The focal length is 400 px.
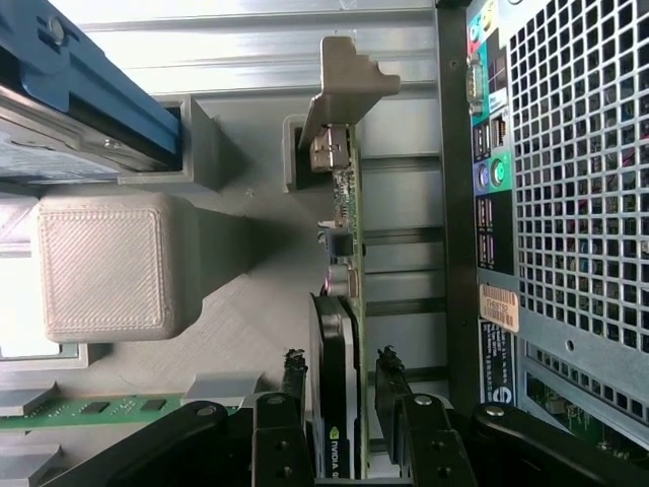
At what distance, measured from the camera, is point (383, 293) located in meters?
0.223

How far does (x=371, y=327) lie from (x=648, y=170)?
150mm

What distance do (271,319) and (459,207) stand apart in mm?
116

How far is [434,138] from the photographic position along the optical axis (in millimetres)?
219

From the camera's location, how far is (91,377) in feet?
0.705

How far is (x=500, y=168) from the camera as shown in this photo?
0.176m

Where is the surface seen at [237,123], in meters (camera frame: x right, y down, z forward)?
(-0.046, -0.067, 0.214)

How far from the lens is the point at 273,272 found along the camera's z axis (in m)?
0.218

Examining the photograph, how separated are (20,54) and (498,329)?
0.701 feet

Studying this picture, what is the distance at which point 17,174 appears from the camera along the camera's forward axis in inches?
6.69

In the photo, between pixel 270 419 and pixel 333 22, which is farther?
pixel 333 22

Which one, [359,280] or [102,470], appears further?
[359,280]

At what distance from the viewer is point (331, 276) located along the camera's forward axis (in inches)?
5.87

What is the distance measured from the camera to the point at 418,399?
0.108m

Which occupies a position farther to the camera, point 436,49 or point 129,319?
point 436,49

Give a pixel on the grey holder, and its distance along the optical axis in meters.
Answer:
(112, 266), 0.075 meters

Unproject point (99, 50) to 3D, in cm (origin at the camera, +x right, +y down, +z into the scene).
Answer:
(-6.1, -5.4, 10.8)

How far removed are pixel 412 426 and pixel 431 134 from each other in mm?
168

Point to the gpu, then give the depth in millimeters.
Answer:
(349, 217), 142 millimeters

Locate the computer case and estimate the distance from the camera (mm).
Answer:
[567, 203], 133 mm
